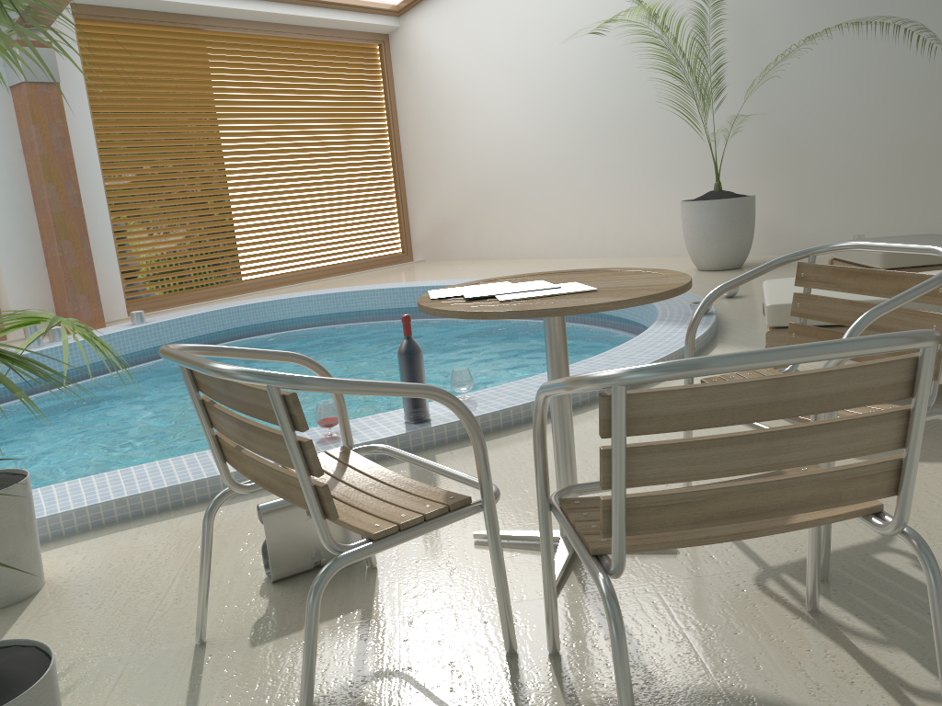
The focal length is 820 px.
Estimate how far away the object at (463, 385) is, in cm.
356.6
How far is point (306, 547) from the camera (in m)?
2.22
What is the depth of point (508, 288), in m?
2.09
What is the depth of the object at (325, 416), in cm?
321.6
